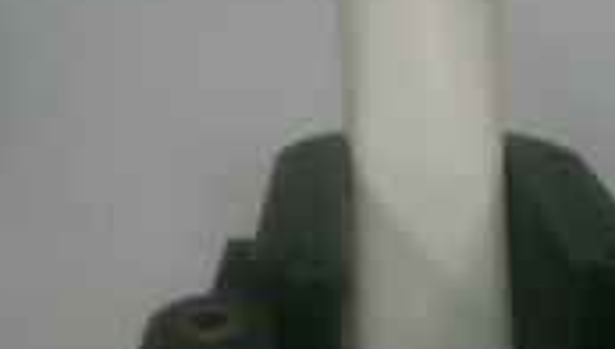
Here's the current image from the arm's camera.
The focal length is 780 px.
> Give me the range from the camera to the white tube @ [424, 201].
I'd say 9.2 cm.
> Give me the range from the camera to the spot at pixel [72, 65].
I'd say 23.6 cm.
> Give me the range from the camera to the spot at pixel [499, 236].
I'd say 9.2 cm.
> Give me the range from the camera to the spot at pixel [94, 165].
I'd say 21.3 cm.
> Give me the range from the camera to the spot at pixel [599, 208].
I'd say 8.1 cm.
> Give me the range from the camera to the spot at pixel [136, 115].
I'd say 22.2 cm.
